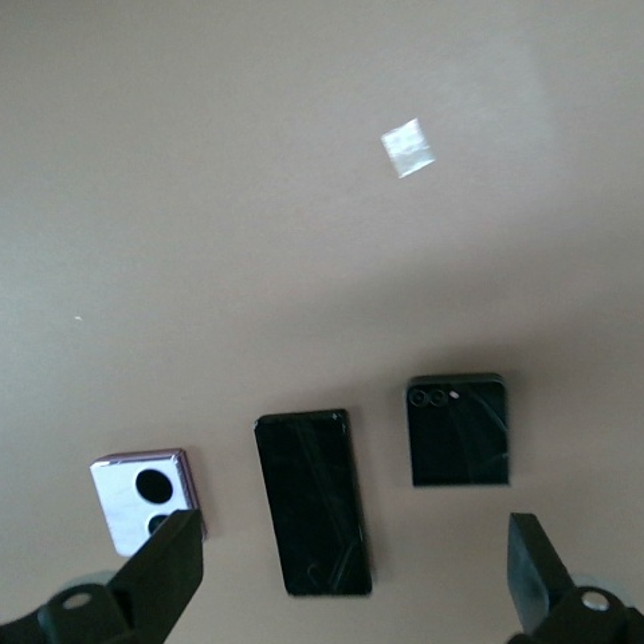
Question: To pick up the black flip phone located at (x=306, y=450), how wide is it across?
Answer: Roughly 69mm.

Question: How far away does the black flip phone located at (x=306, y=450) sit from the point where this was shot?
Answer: Roughly 392mm.

